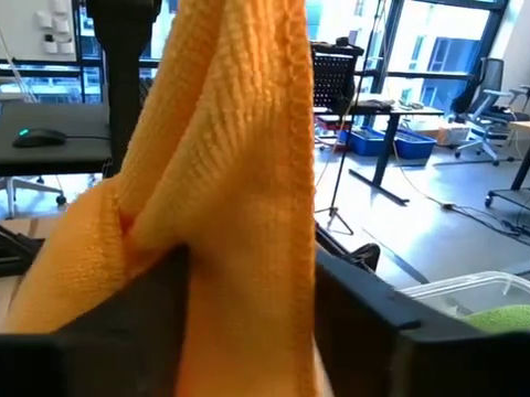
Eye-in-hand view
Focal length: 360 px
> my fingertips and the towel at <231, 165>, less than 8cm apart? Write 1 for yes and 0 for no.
1
